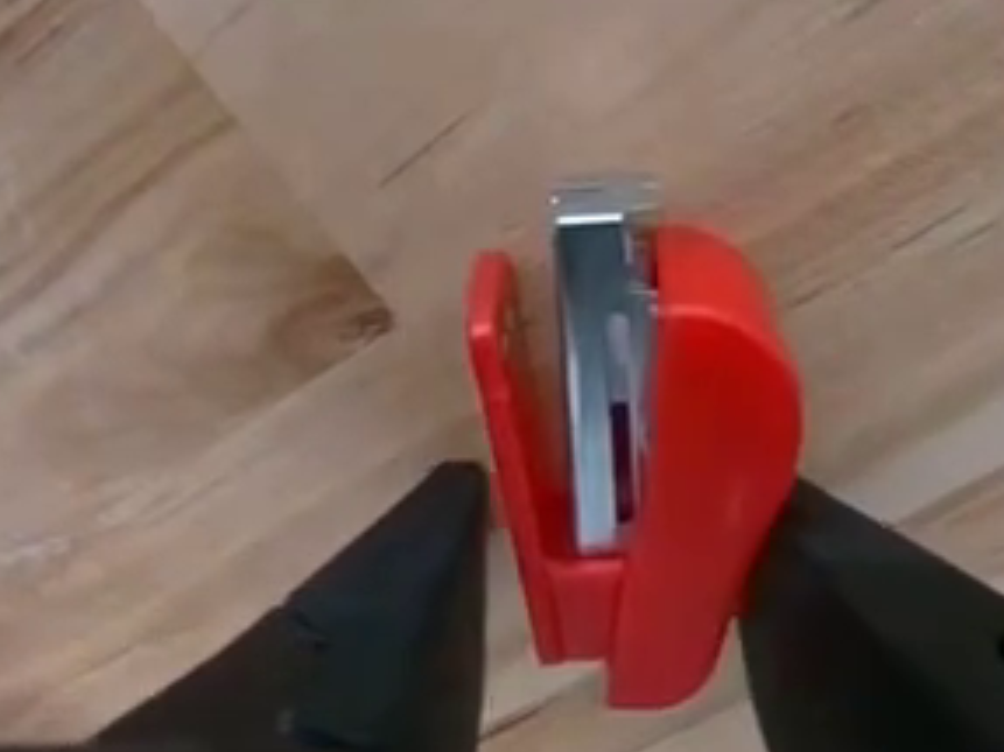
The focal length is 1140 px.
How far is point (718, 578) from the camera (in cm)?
9.5
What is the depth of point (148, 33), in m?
0.09
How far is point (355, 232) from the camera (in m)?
0.10
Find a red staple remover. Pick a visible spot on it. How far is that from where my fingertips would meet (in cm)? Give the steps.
Where the fingertips would meet: pixel (603, 528), depth ≈ 11.0 cm
Red staple remover: pixel (641, 508), depth ≈ 9.2 cm
Ahead = object depth - fingertip depth = 9.2 - 11.0 = -1.8 cm
Right of the fingertips ≈ 0.2 cm
Down from the fingertips ≈ -0.5 cm
Total distance = sqrt(ahead^2 + right^2 + down^2) = sqrt((-1.8)^2 + 0.2^2 + (-0.5)^2) = 1.9 cm
